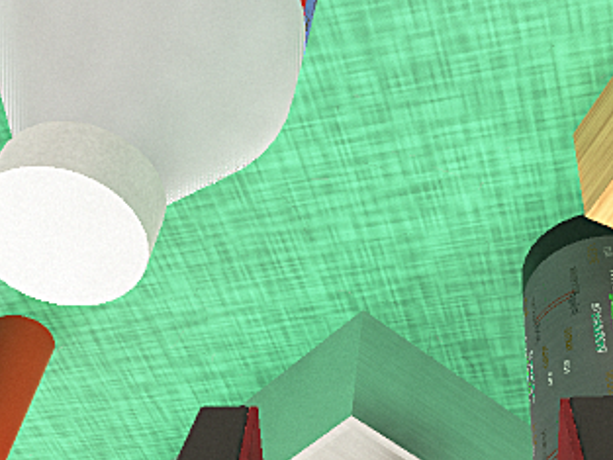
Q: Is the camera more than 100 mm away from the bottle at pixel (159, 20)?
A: yes
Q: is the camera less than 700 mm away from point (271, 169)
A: yes
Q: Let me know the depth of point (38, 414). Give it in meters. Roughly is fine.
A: 0.51 m from the camera.
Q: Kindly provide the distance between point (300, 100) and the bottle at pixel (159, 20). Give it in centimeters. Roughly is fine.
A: I get 19 cm.
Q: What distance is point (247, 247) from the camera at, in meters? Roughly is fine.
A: The camera is 0.43 m from point (247, 247).
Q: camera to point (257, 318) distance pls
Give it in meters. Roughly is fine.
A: About 0.45 m.
